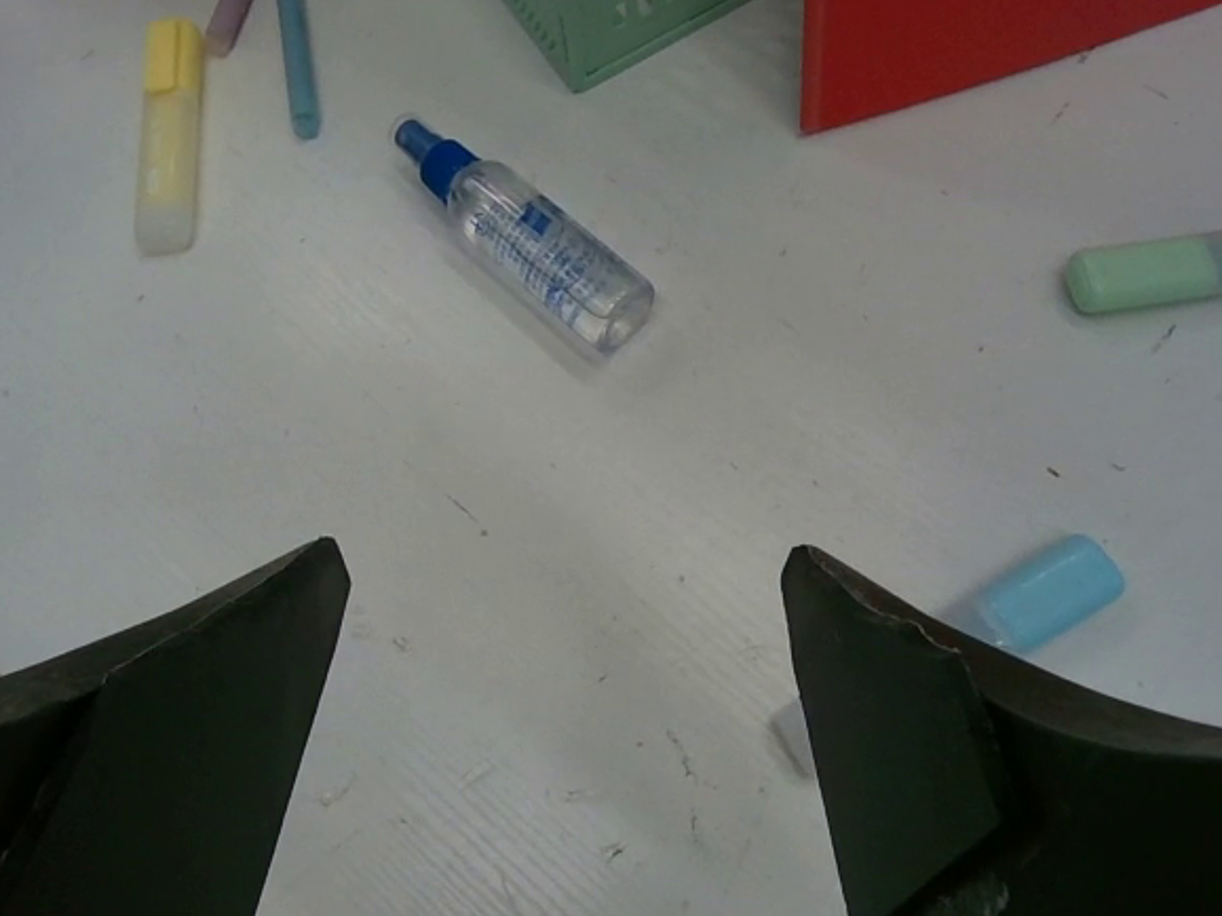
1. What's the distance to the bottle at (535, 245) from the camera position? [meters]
0.308 meters
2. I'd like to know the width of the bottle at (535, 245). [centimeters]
3.8 centimeters
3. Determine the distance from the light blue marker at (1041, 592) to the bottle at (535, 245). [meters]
0.210 meters
